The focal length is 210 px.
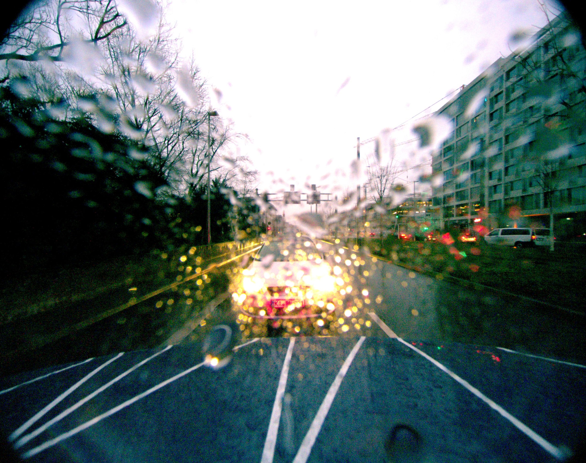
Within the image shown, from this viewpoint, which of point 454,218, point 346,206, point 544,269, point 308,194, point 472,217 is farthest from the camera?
point 454,218

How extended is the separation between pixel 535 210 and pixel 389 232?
40476mm

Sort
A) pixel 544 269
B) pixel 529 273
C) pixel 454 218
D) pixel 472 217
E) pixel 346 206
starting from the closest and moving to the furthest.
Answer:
pixel 529 273
pixel 544 269
pixel 346 206
pixel 472 217
pixel 454 218

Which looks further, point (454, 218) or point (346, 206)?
point (454, 218)

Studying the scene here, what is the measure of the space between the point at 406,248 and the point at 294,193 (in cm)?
1701

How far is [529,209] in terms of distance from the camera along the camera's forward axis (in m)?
33.4

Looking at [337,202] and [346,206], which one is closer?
[346,206]

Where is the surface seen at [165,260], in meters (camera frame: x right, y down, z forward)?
(-4.53, 0.94, 7.24)

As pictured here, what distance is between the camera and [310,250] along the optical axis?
5.41 m

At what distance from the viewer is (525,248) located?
17.2 meters

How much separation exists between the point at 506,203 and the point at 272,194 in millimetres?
41947

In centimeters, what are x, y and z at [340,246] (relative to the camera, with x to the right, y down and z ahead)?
(460, 122, 2026)

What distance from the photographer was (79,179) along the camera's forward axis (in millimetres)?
7555

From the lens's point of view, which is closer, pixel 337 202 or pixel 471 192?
pixel 337 202

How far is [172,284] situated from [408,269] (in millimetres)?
8505

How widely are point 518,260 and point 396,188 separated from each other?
271 inches

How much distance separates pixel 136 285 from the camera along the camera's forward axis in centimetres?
601

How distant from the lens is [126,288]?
18.5 feet

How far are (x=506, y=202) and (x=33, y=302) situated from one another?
54.6m

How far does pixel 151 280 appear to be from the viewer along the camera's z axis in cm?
661

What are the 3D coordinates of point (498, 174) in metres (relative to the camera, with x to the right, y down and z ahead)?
(37.84, -10.95, 38.12)

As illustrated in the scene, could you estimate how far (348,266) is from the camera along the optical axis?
9.40 m

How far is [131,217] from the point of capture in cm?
753
